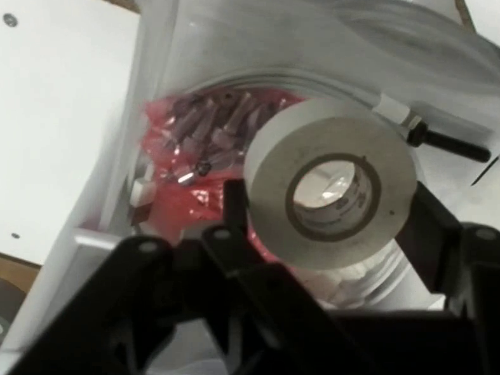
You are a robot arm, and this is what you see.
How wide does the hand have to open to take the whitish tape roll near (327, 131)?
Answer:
2.2 inches.
